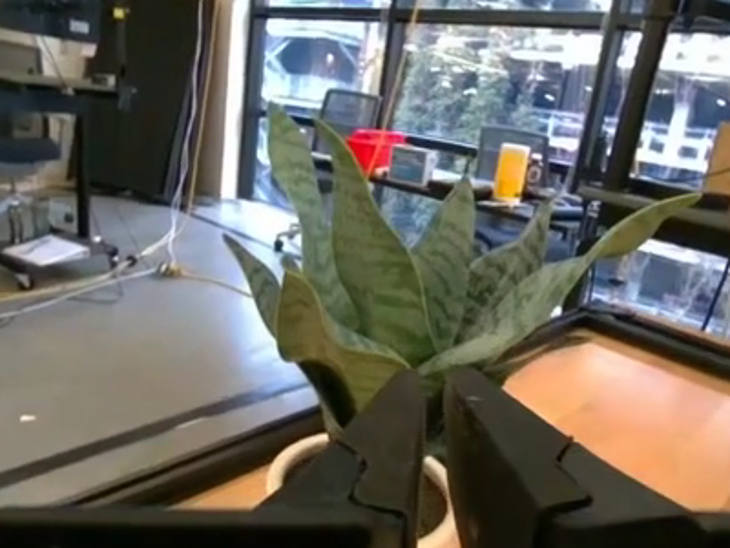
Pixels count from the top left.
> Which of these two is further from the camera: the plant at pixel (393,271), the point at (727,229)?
The point at (727,229)
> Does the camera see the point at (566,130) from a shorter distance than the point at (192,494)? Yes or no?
No
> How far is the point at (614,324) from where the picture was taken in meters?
0.78 m
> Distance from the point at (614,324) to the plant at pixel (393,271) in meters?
0.65 m
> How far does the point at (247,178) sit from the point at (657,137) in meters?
3.22 m
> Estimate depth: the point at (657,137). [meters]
3.10 m
